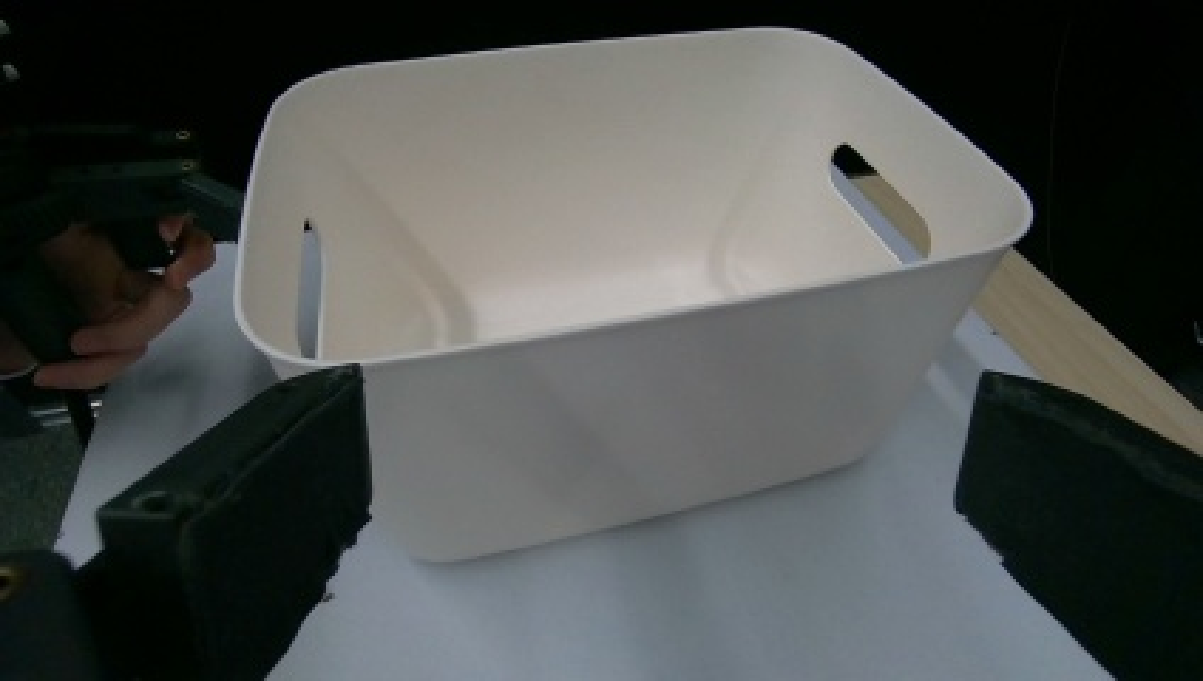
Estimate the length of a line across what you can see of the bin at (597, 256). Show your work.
Actual span ≈ 22.5 cm
Edges: (609, 40), (661, 511)
Apparent span = √((661 - 609)² + (511 - 40)²) = 474 px
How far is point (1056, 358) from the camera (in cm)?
36.8
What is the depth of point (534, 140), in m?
0.322
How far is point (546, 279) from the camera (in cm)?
38.3
